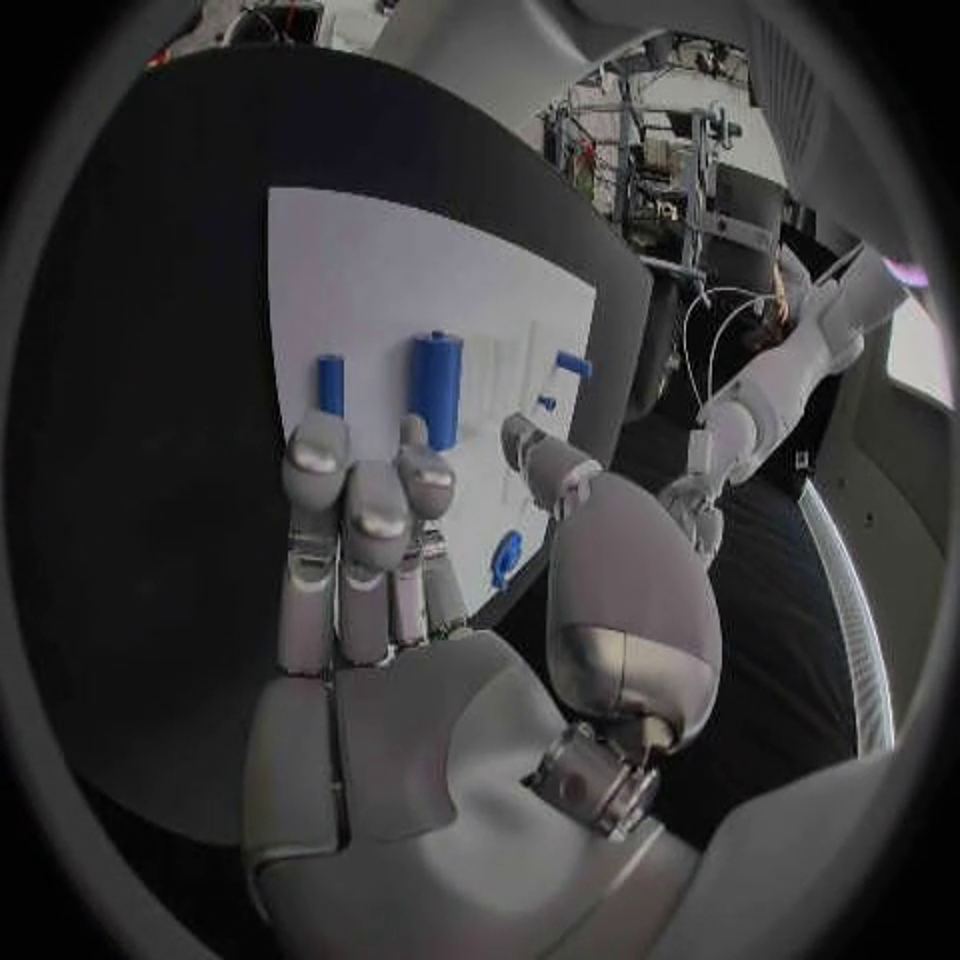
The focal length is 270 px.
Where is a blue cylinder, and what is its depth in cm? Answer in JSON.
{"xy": [439, 359], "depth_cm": 15.0}
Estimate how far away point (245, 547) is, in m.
0.128
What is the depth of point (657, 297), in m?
1.097
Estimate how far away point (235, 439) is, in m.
0.108
